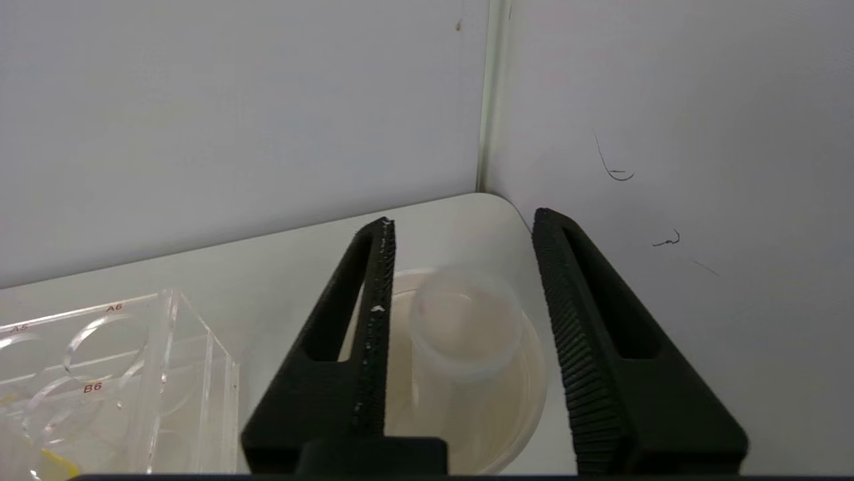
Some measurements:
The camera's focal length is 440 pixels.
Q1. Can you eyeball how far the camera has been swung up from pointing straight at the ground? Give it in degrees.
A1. about 43°

